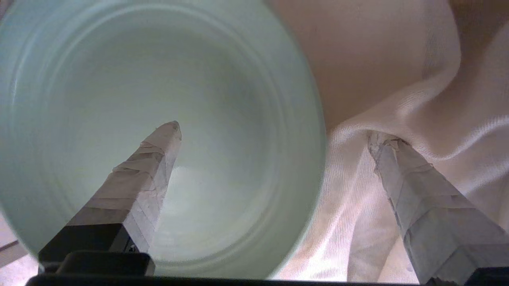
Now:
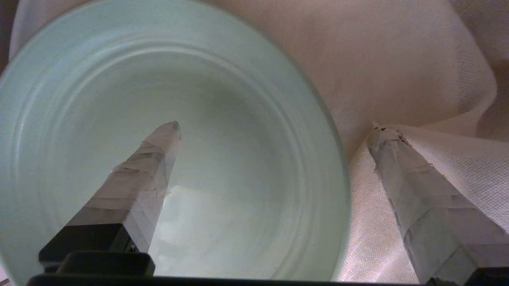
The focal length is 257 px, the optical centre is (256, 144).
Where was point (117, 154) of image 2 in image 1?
[108, 115]
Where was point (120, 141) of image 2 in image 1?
[110, 102]
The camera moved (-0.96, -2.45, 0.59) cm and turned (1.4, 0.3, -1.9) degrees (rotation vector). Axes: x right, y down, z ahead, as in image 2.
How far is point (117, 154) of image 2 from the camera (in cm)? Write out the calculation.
In image 1: (108, 115)
Lens distortion: small
Without the rotation = (108, 115) rotated by (-1.4, -0.3, 1.9) degrees = (108, 116)
Disparity in y = 116 - 154 = -38 px
Pixels from centre = 116 - 144 = -28 px
Depth = (focal length * move down - pixels from centre * move ahead) / disparity = (257 * (-2.45) - (-28) * 0.59) / (-38) = (-629.65 - (-16.52)) / (-38) = -613.13 / (-38) = 16.1 cm
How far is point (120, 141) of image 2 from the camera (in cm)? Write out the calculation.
In image 1: (110, 102)
Lens distortion: small
Without the rotation = (110, 102) rotated by (-1.4, -0.3, 1.9) degrees = (110, 103)
Disparity in y = 103 - 141 = -38 px
Pixels from centre = 103 - 144 = -41 px
Depth = (focal length * move down - pixels from centre * move ahead) / disparity = (257 * (-2.45) - (-41) * 0.59) / (-38) = (-629.65 - (-24.19)) / (-38) = -605.46 / (-38) = 15.9 cm
